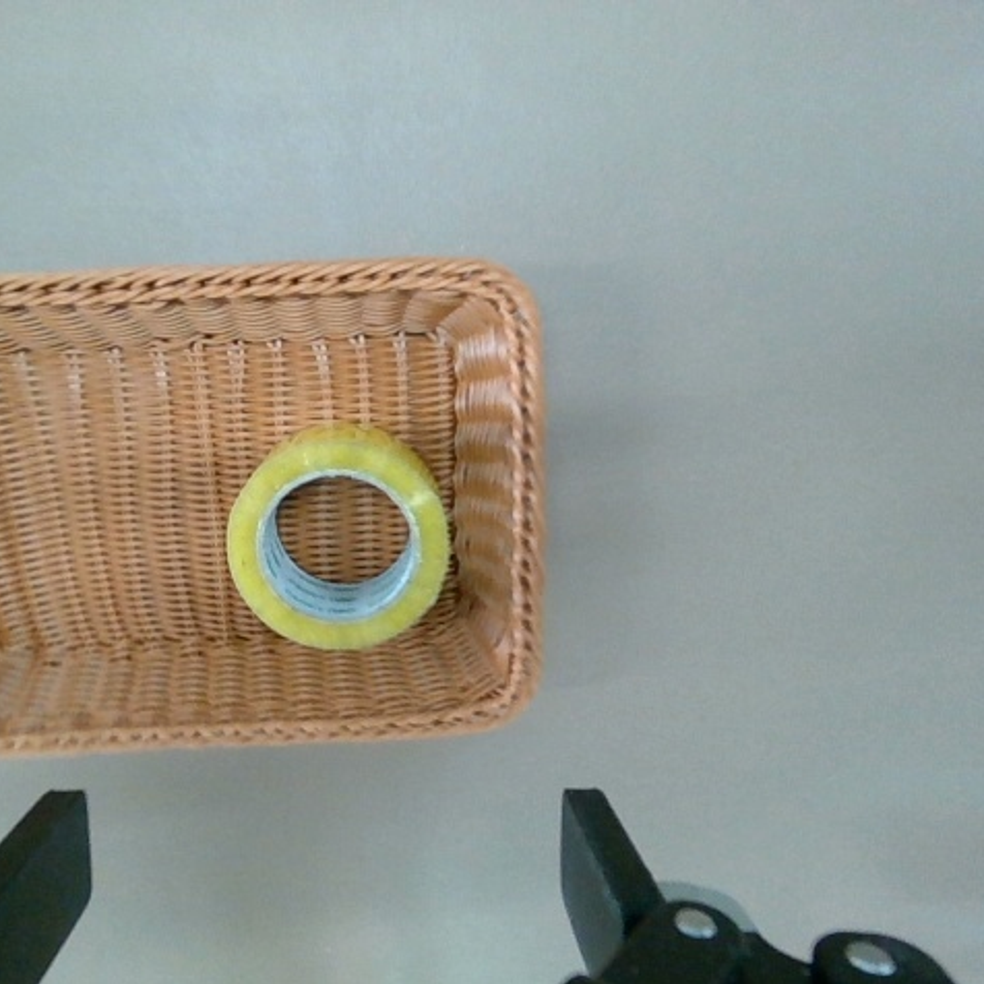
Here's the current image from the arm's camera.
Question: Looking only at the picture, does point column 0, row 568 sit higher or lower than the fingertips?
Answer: Higher.

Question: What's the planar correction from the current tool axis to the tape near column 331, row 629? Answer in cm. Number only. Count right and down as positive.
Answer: [-1.4, 2.3]

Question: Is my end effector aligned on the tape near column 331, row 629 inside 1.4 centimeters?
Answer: Nope.

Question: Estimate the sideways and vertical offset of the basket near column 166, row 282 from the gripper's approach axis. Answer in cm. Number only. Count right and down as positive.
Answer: [-8.5, -14.4]

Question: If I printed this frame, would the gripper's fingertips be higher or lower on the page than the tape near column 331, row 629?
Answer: Lower.

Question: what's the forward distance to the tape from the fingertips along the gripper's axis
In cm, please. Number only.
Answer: 24.5

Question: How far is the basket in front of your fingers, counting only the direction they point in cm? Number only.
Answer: 20.6

